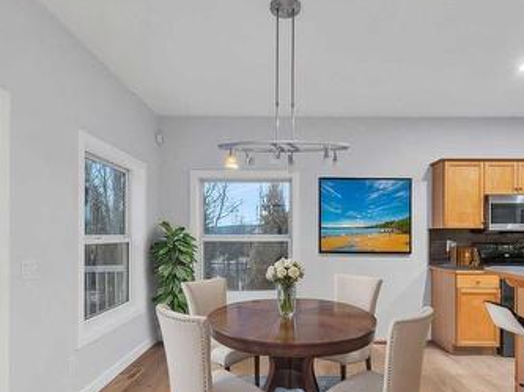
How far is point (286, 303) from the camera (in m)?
2.580
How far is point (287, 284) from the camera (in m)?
2.574
